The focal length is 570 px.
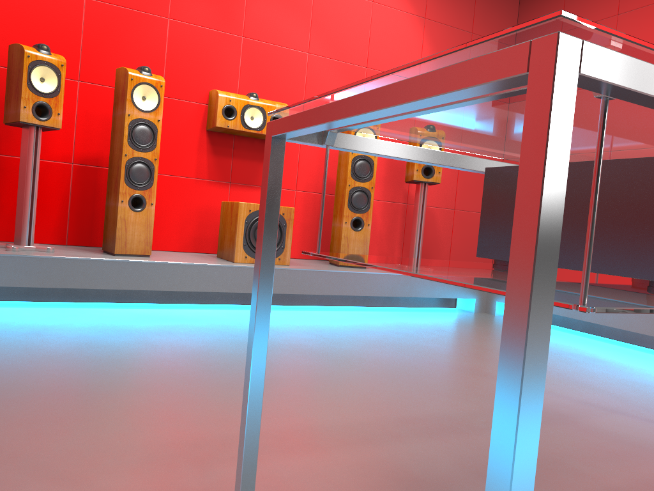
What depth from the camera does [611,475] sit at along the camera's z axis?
1.33 meters

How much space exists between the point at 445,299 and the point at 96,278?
94.8 inches

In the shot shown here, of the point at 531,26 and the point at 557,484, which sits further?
the point at 557,484

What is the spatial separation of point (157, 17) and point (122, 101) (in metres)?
0.85

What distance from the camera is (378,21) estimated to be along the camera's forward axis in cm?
437

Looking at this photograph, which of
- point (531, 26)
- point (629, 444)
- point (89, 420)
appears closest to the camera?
point (531, 26)

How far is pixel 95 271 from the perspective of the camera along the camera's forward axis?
282 centimetres

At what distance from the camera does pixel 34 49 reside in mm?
2841

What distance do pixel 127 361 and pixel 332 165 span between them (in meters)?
2.65

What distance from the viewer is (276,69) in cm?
401

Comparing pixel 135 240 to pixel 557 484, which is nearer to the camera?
pixel 557 484

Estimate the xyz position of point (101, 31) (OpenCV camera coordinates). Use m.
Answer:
(-1.38, -1.31, 3.47)

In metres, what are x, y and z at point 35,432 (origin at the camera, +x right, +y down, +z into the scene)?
(-0.66, 0.42, 1.27)

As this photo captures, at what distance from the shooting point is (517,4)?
16.4ft

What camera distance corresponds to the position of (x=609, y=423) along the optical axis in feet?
5.68

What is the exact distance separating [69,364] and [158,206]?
6.57 feet

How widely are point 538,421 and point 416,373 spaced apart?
5.76ft

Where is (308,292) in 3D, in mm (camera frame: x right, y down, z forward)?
(-109, 280, 3378)

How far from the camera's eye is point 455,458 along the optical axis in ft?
4.42

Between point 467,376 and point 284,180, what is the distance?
2.33 m

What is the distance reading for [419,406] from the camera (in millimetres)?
1722

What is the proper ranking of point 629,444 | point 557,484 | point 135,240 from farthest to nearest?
1. point 135,240
2. point 629,444
3. point 557,484
